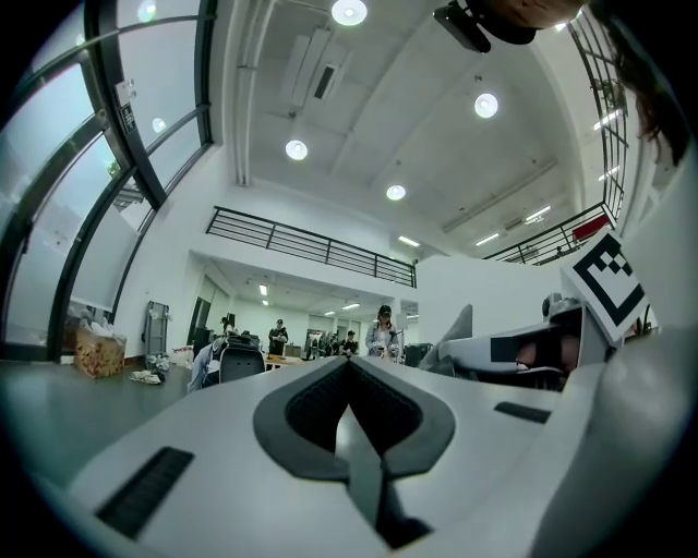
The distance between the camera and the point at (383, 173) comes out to 14.3 ft.
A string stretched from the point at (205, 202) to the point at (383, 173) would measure 15.3 ft.
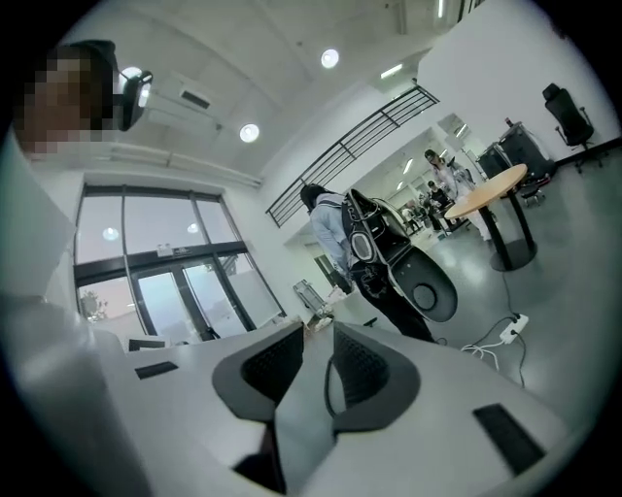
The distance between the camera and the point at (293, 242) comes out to 15.8 ft.
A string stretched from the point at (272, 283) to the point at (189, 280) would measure 5.9 ft.
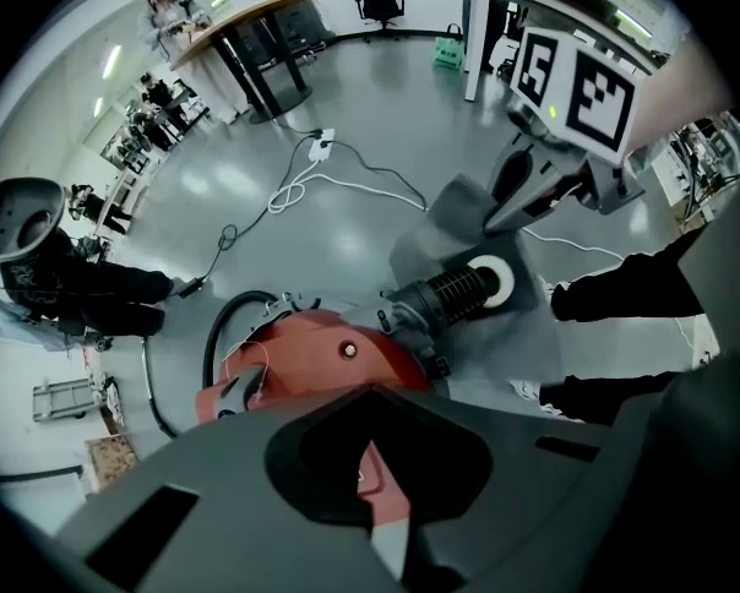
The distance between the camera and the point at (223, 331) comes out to 2.0 ft.
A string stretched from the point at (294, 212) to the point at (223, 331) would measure 1.8 ft.
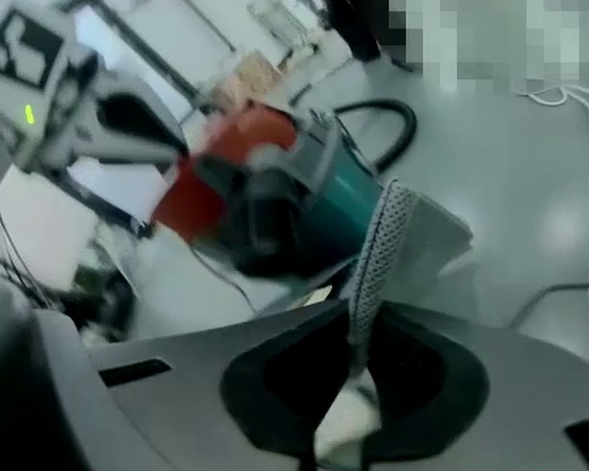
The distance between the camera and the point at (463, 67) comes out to 1.5 ft.
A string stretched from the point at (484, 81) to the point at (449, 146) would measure 1.0 ft.
